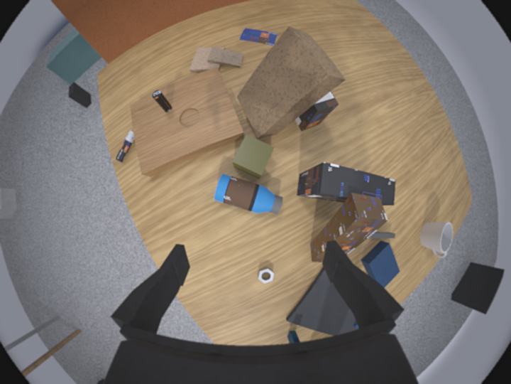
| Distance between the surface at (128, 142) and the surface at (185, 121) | 132 mm |
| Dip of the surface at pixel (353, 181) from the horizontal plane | 0° |
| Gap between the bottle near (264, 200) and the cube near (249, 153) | 12 mm |
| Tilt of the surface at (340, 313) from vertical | 90° |
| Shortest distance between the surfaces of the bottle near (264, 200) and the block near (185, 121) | 52 mm |
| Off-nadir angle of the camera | 4° |
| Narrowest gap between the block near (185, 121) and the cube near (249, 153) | 10 mm |
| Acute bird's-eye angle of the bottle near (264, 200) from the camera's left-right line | 17° |
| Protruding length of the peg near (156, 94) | 53 mm |
